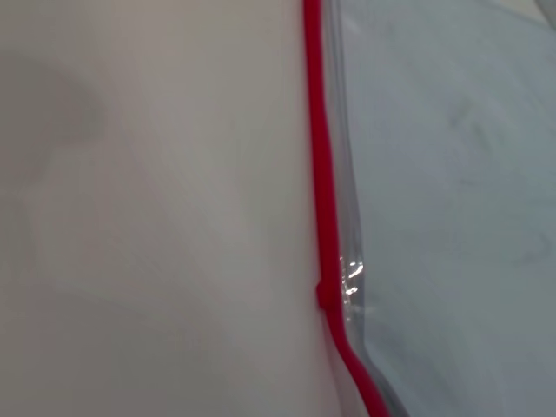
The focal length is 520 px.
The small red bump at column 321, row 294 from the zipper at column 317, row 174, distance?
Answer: roughly 58 mm
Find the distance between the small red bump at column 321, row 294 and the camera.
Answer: roughly 225 mm
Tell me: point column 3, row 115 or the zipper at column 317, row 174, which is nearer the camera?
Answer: point column 3, row 115
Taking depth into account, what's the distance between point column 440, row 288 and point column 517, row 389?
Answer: roughly 63 mm
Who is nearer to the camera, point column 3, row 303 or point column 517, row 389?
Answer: point column 3, row 303
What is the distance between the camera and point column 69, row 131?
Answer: roughly 204 mm
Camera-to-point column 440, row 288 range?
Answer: roughly 255 mm
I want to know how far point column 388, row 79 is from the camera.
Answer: roughly 296 mm
